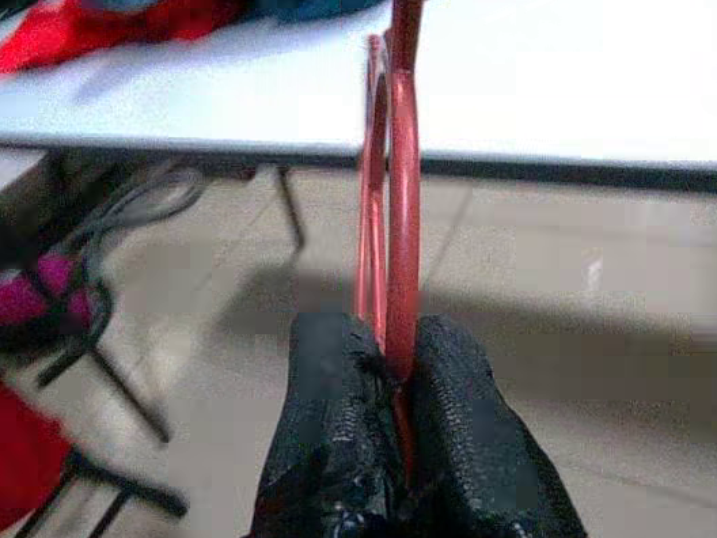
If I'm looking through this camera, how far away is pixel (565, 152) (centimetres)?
23.4 centimetres.
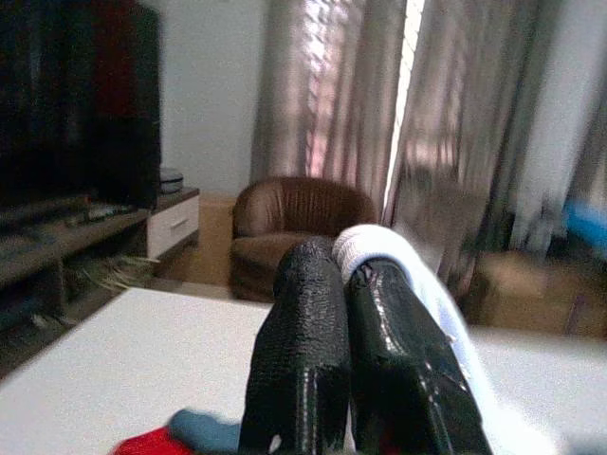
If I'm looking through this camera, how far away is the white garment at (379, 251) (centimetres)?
8.8 centimetres.
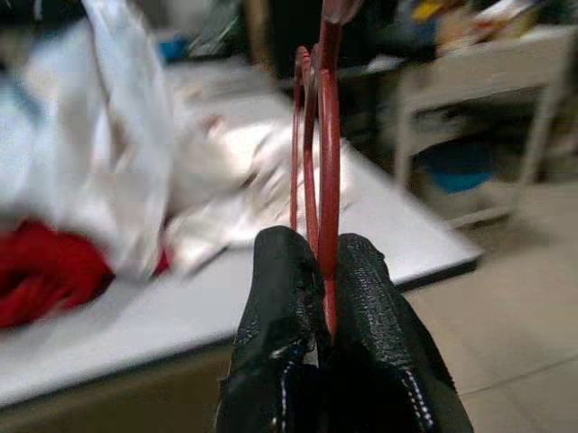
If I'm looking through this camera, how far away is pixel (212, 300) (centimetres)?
28.4 centimetres.
